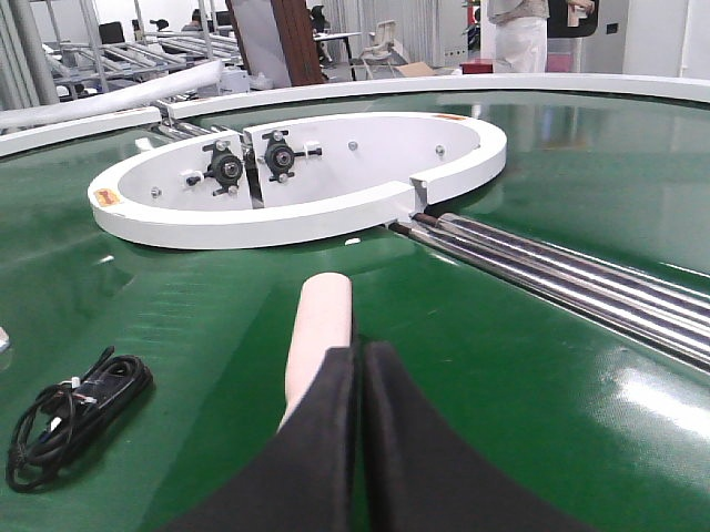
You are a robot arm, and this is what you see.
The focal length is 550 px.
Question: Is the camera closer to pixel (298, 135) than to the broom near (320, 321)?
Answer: Nope

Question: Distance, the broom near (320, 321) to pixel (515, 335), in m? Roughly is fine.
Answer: 0.16 m

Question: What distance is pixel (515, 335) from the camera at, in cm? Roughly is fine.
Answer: 43 cm

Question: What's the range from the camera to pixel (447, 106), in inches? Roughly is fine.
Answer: 54 in

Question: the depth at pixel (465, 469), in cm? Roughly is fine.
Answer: 7 cm

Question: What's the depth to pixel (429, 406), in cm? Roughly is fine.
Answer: 9 cm

